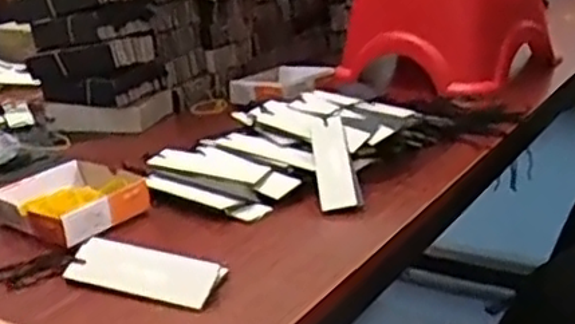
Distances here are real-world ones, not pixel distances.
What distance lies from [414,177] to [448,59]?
388mm

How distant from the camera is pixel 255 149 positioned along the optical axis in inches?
34.13

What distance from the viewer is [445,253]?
6.492 ft

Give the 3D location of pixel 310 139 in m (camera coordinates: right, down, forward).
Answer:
(0.023, -0.023, 0.838)

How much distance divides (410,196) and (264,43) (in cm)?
57.4

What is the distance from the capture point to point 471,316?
1.971 meters

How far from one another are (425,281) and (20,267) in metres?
1.461

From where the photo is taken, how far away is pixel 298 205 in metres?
0.773

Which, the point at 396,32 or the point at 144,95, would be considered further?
the point at 396,32

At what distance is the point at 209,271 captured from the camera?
2.027 feet

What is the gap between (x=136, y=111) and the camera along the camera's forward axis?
3.452 feet

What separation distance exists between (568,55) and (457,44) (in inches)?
34.57

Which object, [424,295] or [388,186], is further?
[424,295]

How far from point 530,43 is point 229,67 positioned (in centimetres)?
47.7

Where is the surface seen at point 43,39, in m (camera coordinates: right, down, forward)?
(-0.325, -0.163, 1.086)

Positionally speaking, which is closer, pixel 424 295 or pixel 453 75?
pixel 453 75

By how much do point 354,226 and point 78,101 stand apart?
1.579 feet

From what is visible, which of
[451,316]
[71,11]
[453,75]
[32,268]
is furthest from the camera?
[451,316]

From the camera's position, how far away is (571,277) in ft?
3.519

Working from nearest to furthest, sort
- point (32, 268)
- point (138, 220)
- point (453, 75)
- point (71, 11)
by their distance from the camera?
point (32, 268) → point (138, 220) → point (71, 11) → point (453, 75)

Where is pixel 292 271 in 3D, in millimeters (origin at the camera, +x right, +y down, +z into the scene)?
(4, 85, 649)

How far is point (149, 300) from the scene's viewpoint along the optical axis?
0.611m

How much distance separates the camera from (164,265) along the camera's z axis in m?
0.630
